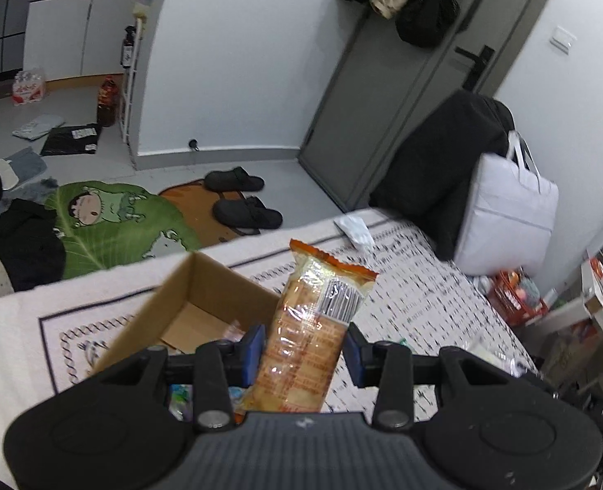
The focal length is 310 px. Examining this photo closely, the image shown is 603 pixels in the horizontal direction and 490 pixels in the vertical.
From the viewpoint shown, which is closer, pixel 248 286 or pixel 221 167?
pixel 248 286

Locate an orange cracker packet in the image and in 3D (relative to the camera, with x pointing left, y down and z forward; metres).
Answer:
(311, 332), at (-0.004, 0.038, 0.130)

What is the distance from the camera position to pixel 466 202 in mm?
605

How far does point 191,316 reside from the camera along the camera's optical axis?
1.208 feet

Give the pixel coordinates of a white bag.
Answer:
(509, 212)

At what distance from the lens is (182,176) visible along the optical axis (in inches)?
50.06

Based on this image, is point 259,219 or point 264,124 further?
point 264,124

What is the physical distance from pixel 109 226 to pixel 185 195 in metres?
0.36

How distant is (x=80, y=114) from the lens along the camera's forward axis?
1.31 meters

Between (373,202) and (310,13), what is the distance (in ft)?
3.22

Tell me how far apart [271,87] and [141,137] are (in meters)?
0.63

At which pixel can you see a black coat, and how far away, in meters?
[443, 167], 0.599 meters

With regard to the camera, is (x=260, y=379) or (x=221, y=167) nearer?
(x=260, y=379)

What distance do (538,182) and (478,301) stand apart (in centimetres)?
38.0

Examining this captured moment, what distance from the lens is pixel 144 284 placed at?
372 millimetres

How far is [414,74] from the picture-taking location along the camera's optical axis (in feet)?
3.56

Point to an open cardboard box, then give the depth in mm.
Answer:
[192,307], 378 mm

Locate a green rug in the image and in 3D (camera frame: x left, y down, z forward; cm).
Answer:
(114,225), at (66.5, -7.6, 94.3)

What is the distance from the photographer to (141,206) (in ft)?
3.46

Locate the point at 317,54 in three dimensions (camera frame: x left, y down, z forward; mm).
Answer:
(-77, -918, 1272)

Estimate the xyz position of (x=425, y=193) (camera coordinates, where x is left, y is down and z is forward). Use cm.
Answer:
(-27.0, -11.5, 62.6)

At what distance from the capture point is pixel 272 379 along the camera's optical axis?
0.12 metres
